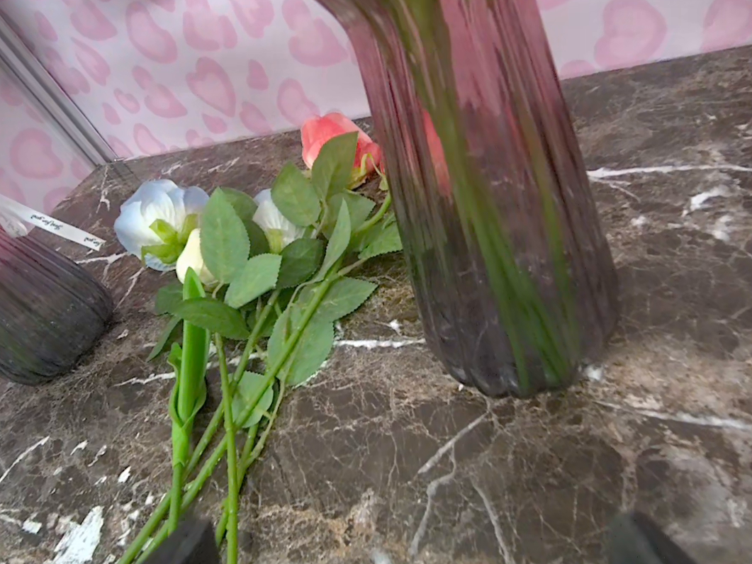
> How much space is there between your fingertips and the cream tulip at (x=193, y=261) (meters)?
0.325 m
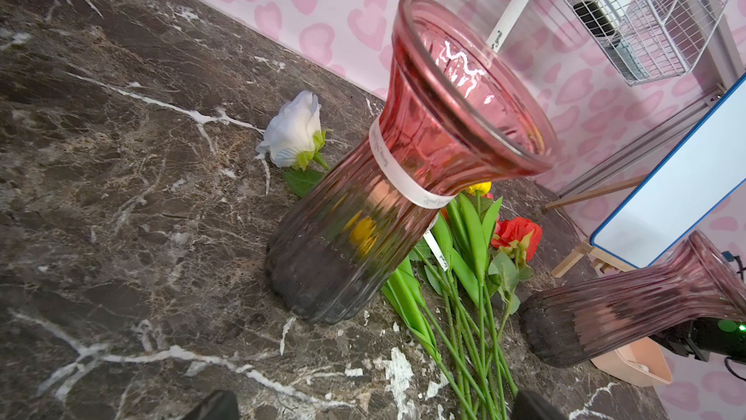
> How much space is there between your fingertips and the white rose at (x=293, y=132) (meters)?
0.249 m
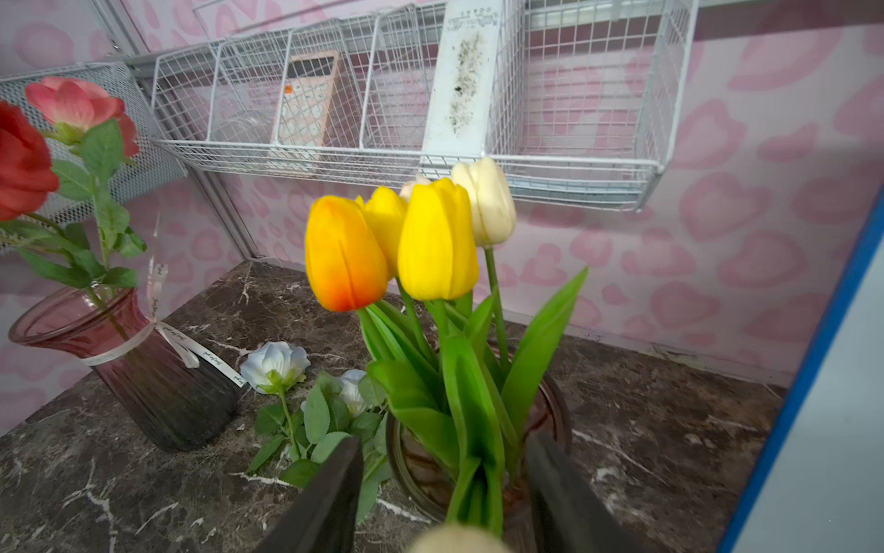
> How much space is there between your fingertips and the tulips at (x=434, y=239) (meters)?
0.065 m
